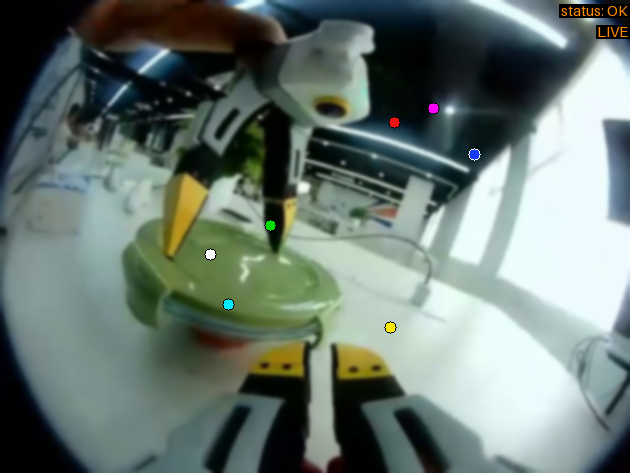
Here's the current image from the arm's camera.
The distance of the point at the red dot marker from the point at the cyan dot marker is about 425cm.
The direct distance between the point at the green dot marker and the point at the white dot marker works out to 7cm.
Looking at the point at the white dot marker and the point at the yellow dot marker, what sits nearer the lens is the point at the white dot marker.
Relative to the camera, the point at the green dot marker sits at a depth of 21cm.
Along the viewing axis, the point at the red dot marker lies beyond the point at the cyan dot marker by 333cm.
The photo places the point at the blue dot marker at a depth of 312cm.
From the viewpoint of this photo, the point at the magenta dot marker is 261cm away.
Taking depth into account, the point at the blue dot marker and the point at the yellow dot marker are 444cm apart.
